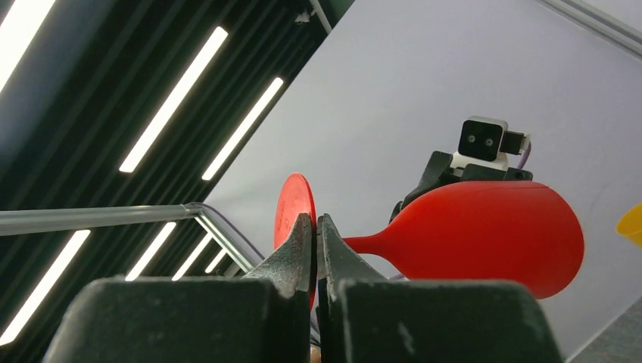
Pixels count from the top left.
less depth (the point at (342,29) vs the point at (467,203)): The point at (467,203)
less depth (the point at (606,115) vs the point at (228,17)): The point at (606,115)
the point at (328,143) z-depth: 91.4 cm
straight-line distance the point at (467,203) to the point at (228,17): 221.3 cm
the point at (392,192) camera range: 86.1 cm
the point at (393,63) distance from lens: 86.5 cm
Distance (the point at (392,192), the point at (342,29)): 47.1 cm
